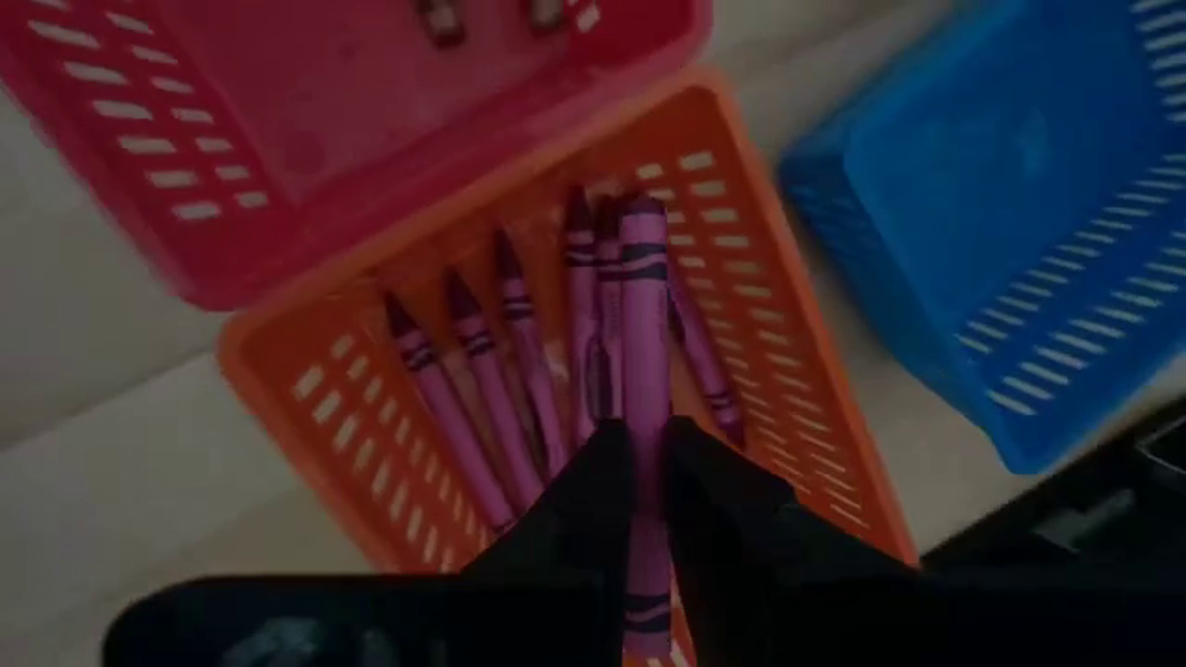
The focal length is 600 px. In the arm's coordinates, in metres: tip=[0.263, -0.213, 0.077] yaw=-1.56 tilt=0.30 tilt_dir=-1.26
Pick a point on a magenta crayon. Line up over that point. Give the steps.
Magenta crayon: pixel (642, 334)
Going straight down, the gripper lands at: (561, 340)
Gap right in the picture: about -0.005 m (measured in the arm's xy plane; from this camera angle, the point appears right of the landing spot)
Gap up in the picture: about 0.022 m
Picture right, in the arm's axes = (cos(yaw), sin(yaw)) = (cos(-1.56), sin(-1.56)) = (0.011, -1.000)
Picture up, in the arm's axes = (-sin(yaw), cos(yaw)) = (1.000, 0.011)
Move = gap right * picture right + gap up * picture up = -0.005 * (0.011, -1.000) + 0.022 * (1.000, 0.011) = (0.022, 0.005) m
Goal = tip + move = (0.263, -0.213) + (0.022, 0.005) = (0.285, -0.208) m
Length of the move = sqrt(0.022^2 + 0.005^2) = 0.023 m
Lined up before the move (within 0.02 m)? 0.023 >= 0.02, so no
